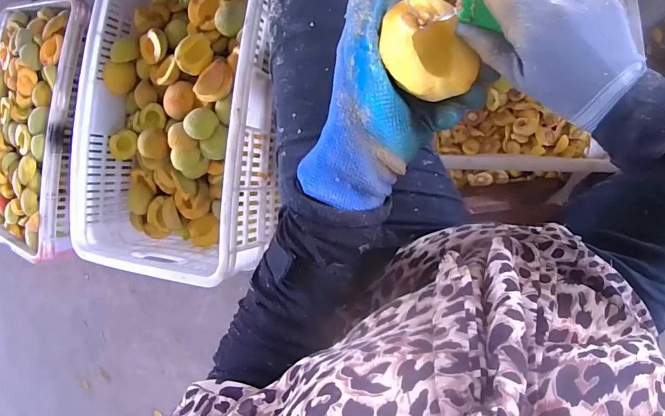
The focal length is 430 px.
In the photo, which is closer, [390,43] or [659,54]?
[390,43]

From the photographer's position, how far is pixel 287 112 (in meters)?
0.402

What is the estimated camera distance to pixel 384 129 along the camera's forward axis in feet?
0.863

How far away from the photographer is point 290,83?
0.390 metres

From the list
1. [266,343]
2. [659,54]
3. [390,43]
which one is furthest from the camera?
[659,54]

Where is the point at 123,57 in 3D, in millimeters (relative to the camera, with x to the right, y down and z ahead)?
(-380, -251, 656)

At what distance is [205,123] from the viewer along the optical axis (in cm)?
61.5

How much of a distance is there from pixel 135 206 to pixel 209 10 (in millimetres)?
394

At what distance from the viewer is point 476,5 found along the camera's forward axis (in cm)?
23.3

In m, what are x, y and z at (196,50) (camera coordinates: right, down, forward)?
(-0.214, -0.233, 0.597)

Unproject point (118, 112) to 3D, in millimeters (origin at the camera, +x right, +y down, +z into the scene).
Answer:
(-398, -160, 697)

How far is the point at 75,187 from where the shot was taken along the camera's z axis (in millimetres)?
642

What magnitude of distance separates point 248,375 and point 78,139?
55.5cm

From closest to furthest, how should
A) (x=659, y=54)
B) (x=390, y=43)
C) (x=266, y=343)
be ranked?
(x=390, y=43) → (x=266, y=343) → (x=659, y=54)

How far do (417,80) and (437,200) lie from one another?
0.571 ft

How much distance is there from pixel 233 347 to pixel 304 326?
0.061 metres

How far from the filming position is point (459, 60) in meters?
0.259

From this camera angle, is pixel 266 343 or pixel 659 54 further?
pixel 659 54

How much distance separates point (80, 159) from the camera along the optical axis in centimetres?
64.4

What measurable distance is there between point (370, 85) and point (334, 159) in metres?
0.051

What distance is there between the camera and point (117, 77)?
66.8 centimetres

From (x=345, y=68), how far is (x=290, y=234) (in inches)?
4.57
